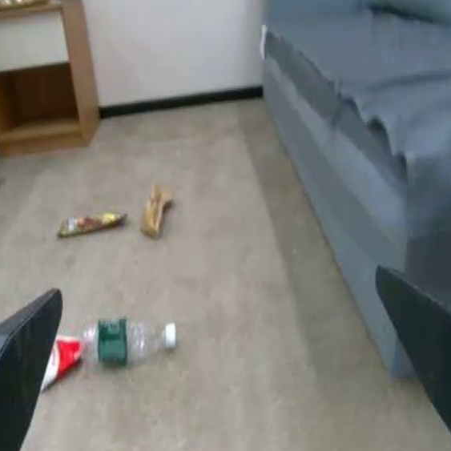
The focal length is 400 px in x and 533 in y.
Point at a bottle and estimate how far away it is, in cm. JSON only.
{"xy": [115, 342], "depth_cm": 71.7}
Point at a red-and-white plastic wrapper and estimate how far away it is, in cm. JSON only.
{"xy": [67, 348], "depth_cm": 75.1}
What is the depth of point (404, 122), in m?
0.57
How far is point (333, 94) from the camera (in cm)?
77.7
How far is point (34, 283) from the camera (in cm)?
99.2
